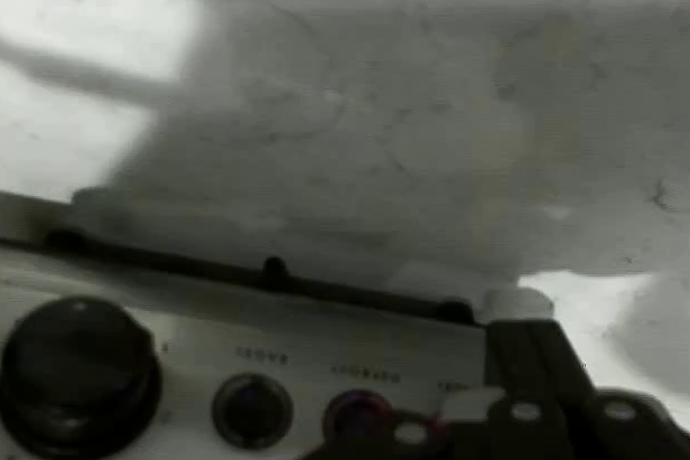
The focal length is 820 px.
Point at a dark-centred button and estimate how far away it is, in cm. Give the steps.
Pixel: (253, 411)
Opposite edges: (212, 411), (292, 411)
Size in the image = 292 - 212 = 80 px
Physical size ≈ 1.7 cm
Depth = focal length × physical size / size in the image = 820 × 1.7 / 80 = 17.4 cm
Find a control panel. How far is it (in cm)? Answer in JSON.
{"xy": [176, 458], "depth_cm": 16.1}
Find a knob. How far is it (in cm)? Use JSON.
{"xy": [78, 381], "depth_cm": 15.3}
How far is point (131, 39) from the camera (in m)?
0.152
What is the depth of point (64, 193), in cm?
19.5
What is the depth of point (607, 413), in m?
0.127
